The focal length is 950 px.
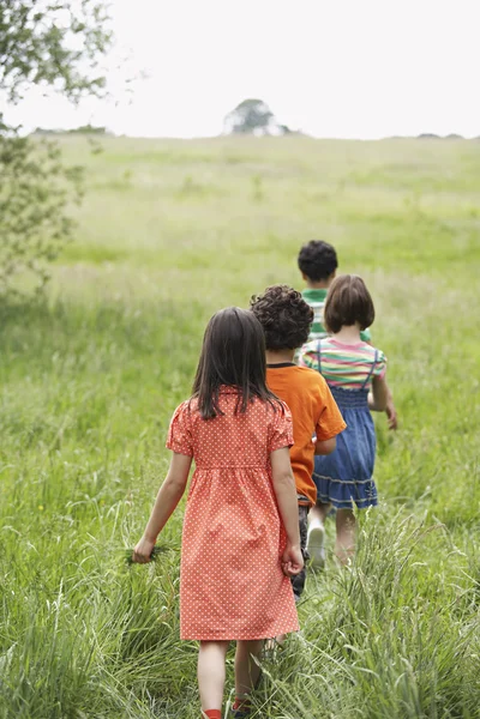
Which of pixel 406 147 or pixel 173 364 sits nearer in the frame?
pixel 173 364

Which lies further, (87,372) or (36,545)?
(87,372)

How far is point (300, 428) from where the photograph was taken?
3924mm

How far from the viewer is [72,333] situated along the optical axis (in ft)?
33.9

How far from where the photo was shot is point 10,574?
396cm

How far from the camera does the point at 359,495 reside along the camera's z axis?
519 centimetres

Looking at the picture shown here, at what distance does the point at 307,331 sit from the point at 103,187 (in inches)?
1133

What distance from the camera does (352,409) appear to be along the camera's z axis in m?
5.22

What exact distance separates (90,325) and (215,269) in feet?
22.8

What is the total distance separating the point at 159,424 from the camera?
732 cm

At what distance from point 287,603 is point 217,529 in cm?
39

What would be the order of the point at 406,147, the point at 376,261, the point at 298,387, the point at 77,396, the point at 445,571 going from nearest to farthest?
the point at 298,387
the point at 445,571
the point at 77,396
the point at 376,261
the point at 406,147

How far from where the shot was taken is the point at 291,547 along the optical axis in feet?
11.4

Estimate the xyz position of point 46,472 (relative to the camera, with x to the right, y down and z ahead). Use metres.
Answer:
(-1.14, 0.67, 5.62)

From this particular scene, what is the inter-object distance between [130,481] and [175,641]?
188 cm

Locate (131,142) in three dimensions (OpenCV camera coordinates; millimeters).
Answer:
(-5965, -11964, 52312)

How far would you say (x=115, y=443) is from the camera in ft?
21.9

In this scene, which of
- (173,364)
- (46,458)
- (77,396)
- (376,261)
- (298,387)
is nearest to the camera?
(298,387)

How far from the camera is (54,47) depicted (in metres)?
10.6

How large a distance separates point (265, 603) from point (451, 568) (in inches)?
61.1

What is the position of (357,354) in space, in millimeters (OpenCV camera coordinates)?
(628, -29, 5113)

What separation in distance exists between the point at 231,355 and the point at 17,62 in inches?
316
